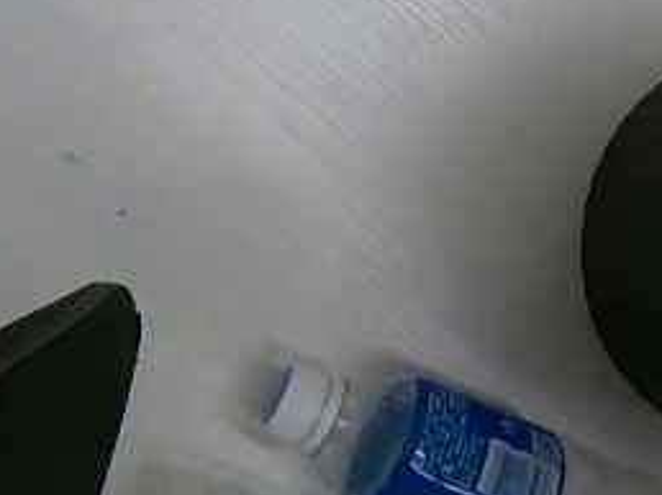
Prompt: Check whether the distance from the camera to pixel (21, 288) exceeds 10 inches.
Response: yes

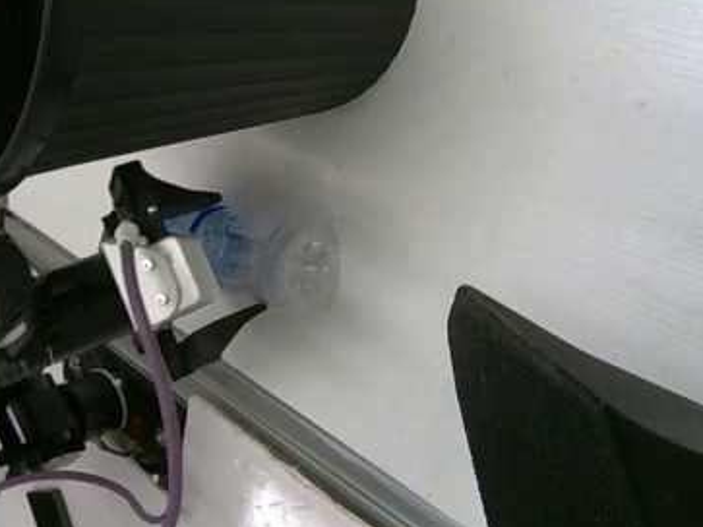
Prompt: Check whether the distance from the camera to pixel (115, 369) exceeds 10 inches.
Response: yes

